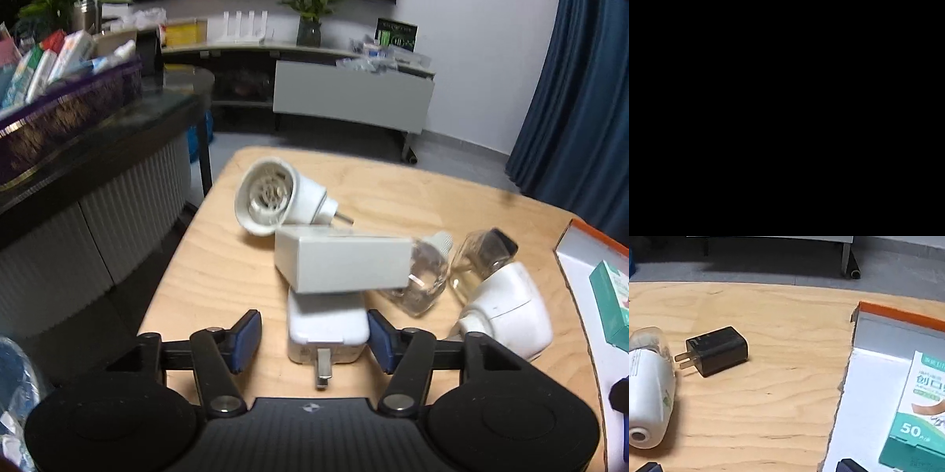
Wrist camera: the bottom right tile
Operator: Find the distance between the black charger @ [716, 350] and the teal plaster box @ [941, 410]. Give it in mm. Tell me briefly.
Robot: About 186 millimetres.
Operator: How wide do my fingers need to spread to hold the black charger @ [716, 350]? Give it in mm. Tell me briefly.
Robot: Close to 38 millimetres.
Operator: what depth is the teal plaster box @ [941, 410] at
Give it in mm. Tell me briefly.
Robot: Somewhere near 213 millimetres.
